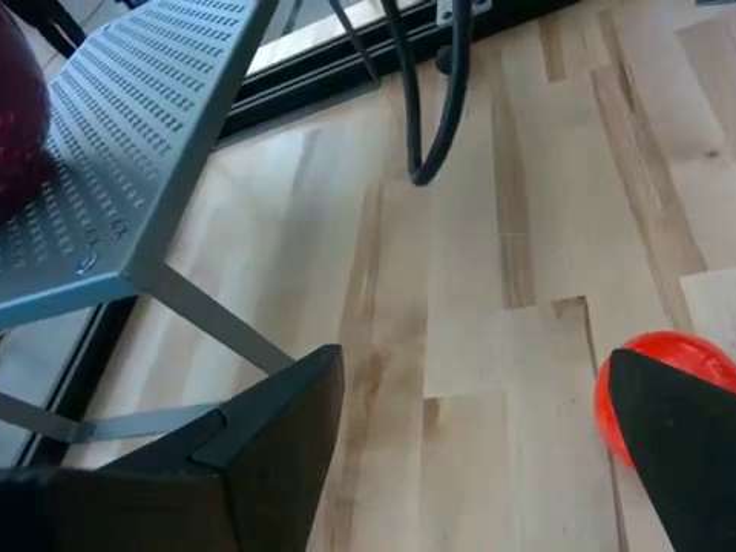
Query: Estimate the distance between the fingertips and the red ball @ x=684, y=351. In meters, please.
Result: 0.105 m.
